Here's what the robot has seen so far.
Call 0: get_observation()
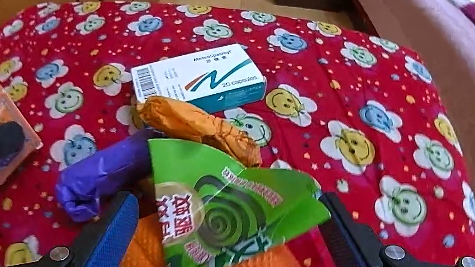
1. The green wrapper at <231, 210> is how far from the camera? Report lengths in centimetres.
approximately 10.7 cm
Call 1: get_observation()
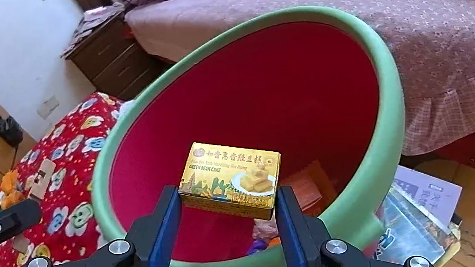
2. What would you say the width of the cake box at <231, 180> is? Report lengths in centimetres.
approximately 4.0 cm
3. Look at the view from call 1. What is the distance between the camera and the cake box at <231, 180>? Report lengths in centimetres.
approximately 11.5 cm
